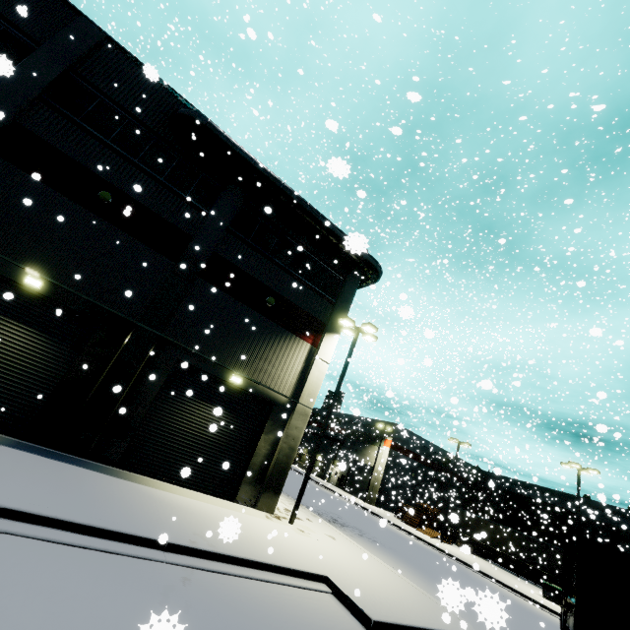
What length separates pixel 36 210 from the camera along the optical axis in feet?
37.1

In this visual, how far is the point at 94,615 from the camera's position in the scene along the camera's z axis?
4715mm

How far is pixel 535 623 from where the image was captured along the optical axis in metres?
15.6

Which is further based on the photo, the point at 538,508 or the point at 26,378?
the point at 538,508

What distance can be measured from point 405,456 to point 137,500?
42.9 metres

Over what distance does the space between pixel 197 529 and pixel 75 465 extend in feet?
14.9

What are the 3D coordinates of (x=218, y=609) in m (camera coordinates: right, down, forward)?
(-1.88, 5.72, 6.11)

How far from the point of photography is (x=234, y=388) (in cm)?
1467

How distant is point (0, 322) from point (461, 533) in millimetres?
42860

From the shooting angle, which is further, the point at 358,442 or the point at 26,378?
the point at 358,442

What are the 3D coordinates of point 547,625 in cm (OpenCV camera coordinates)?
(1203, 1605, 1628)

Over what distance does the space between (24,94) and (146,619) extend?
1633cm

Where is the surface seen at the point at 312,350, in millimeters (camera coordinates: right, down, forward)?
(-131, 1912, 16766)

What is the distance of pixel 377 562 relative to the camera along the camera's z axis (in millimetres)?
13438

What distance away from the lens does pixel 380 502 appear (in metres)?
41.3

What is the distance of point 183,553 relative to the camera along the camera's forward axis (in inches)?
296

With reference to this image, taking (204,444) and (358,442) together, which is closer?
(204,444)

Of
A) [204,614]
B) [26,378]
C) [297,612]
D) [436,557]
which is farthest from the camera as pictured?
[436,557]

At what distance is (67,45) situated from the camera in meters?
12.4

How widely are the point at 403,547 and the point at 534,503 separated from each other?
26.4 meters

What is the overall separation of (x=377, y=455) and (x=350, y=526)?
22.5m

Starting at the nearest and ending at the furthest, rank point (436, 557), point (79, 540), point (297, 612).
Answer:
point (79, 540)
point (297, 612)
point (436, 557)

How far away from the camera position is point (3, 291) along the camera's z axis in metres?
10.8
